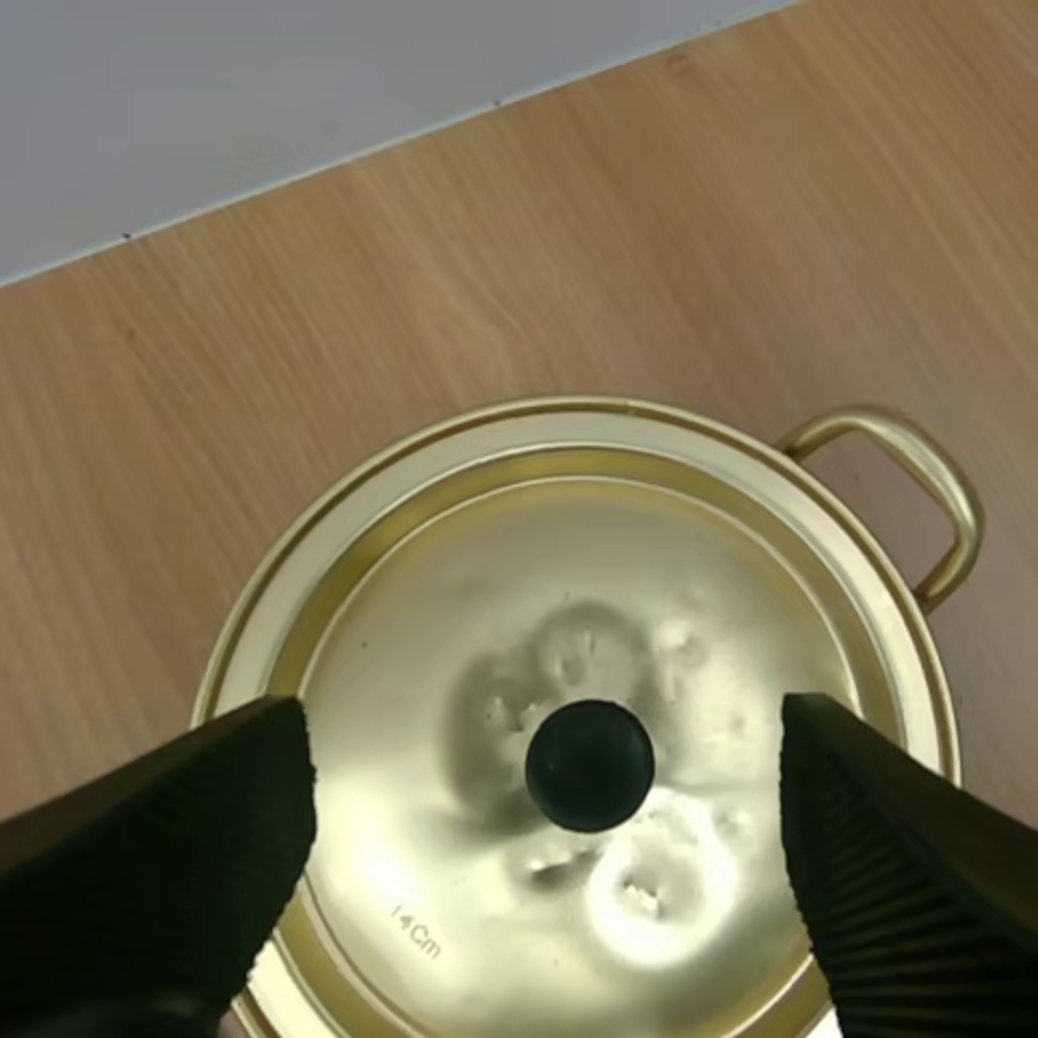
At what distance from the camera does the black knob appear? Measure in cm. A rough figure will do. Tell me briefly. Roughly 16 centimetres from the viewpoint.
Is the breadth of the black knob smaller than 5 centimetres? Yep.
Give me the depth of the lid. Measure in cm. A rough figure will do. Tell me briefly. About 19 centimetres from the camera.
